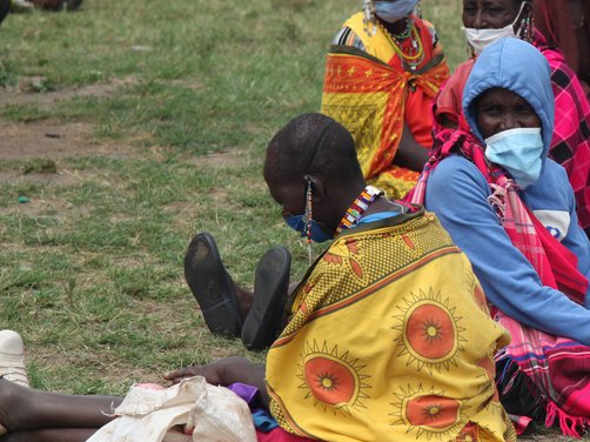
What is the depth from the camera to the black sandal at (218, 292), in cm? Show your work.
Edges: (192, 238), (238, 337)
Physical size across the line of sight ≈ 34.3 cm
Apparent size = √((238 - 192)² + (337 - 238)²) = 109 px
Focal length ≈ 2840 px
Depth = focal length × physical size / apparent size = 2840 × 34.3 / 109 = 893.7 cm
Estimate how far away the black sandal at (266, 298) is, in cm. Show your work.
Edges: (282, 245), (256, 351)
Physical size across the line of sight ≈ 29.6 cm
Apparent size = √((282 - 256)² + (351 - 245)²) = 109 px
Depth = focal length × physical size / apparent size = 2840 × 29.6 / 109 = 771.2 cm
